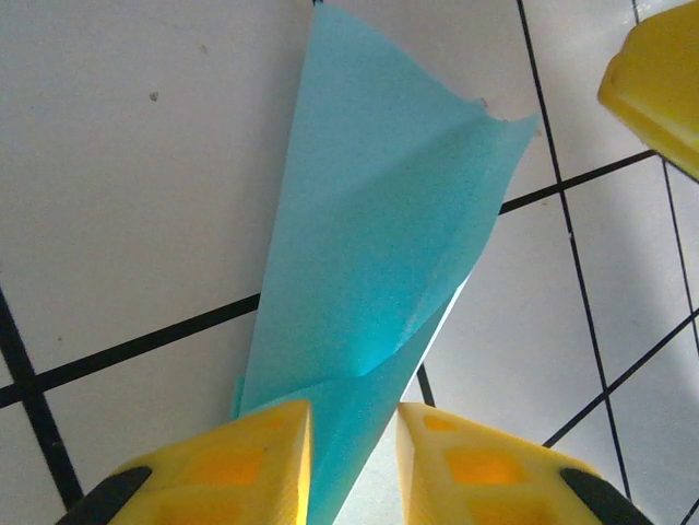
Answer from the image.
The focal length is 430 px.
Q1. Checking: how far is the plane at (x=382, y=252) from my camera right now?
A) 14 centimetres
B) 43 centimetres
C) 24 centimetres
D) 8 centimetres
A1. A) 14 centimetres

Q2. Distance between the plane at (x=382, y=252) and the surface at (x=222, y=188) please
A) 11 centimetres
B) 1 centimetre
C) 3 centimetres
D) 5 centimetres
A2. D) 5 centimetres

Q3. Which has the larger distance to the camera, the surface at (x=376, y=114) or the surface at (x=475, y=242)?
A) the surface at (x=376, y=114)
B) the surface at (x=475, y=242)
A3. B) the surface at (x=475, y=242)

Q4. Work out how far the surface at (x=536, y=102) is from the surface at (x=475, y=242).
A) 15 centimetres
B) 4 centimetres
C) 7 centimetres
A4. C) 7 centimetres

